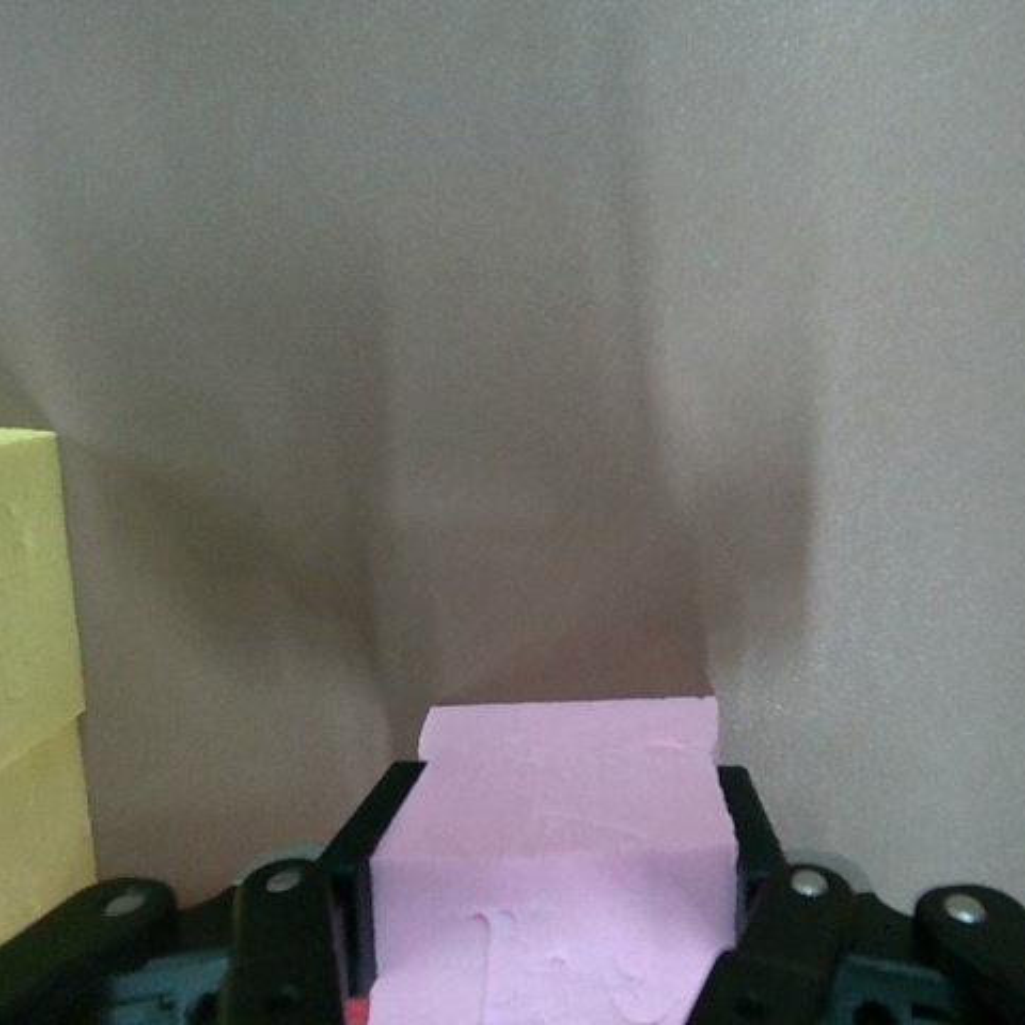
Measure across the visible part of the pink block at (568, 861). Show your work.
Physical size: about 5.4 cm
Edge pixels: (372, 861), (733, 861)
Size in the image = 733 - 372 = 361 px
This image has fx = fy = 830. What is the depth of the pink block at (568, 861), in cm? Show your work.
Distance = focal length * physical size / size in the image = 830 * 5.4 / 361 = 12.4 cm
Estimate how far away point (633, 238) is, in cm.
15.3
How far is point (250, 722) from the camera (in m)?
0.181
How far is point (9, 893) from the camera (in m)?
0.163
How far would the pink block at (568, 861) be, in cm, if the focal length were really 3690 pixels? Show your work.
Distance = focal length * physical size / size in the image = 3690 * 5.4 / 361 = 55.2 cm
